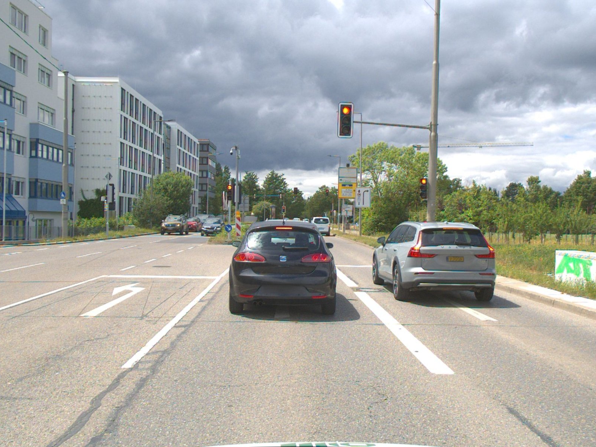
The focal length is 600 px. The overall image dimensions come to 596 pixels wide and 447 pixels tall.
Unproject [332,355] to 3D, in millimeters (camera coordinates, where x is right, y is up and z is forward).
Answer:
(391, -1426, 6797)

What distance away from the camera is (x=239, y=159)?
139 ft

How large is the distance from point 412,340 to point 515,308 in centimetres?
379

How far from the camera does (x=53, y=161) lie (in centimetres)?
6114

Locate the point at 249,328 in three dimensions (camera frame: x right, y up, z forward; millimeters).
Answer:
(-691, -1416, 8538)

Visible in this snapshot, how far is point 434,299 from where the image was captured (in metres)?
11.7

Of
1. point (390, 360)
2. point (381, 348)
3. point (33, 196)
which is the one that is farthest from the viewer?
point (33, 196)

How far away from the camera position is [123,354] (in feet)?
22.2

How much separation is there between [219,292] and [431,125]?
52.9 feet

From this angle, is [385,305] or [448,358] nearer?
[448,358]

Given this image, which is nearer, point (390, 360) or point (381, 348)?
point (390, 360)

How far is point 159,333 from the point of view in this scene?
26.1ft

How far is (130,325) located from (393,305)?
4.72m

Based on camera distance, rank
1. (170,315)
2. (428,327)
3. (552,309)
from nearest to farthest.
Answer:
(428,327) → (170,315) → (552,309)

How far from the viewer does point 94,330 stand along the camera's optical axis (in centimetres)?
812

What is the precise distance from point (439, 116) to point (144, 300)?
710 inches

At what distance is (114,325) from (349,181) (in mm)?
63393

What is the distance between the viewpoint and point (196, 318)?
9.12 meters

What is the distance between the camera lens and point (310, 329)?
8385mm

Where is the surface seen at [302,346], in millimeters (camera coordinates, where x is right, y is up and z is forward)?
(54, -1392, 7152)

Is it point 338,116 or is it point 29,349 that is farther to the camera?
point 338,116

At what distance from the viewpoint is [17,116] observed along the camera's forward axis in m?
54.8

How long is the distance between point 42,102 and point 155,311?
56.8 meters
